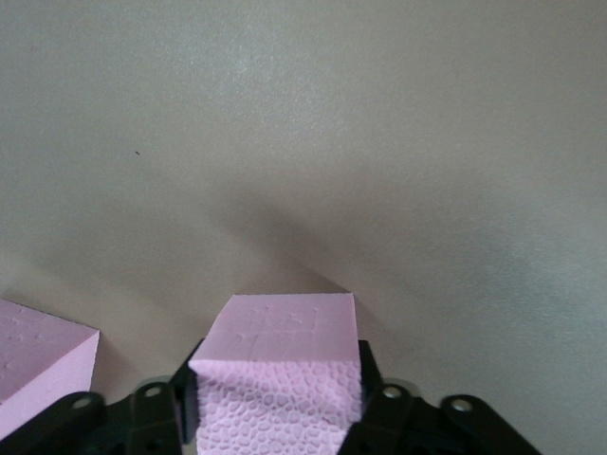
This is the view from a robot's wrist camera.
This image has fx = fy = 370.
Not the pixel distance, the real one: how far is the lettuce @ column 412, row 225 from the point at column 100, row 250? no lettuce visible
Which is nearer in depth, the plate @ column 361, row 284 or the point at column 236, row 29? not found
